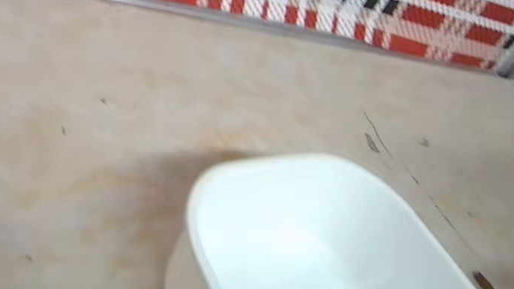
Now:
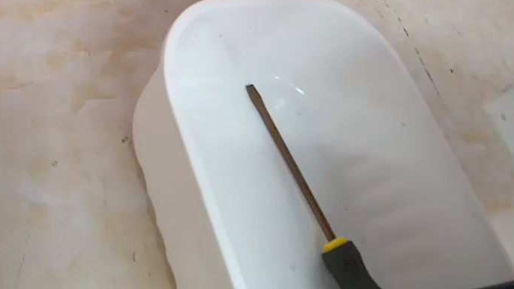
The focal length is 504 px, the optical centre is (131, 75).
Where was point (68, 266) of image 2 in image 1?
out of view
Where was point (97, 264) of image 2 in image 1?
out of view
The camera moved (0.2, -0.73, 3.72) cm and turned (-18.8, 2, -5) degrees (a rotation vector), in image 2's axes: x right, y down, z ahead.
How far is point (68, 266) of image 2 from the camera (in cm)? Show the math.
Same point in image 1: out of view, so can't triangulate
Depth by eye: about 22.4 cm
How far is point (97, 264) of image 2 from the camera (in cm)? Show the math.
Same point in image 1: out of view, so can't triangulate
Depth by eye: about 23.0 cm
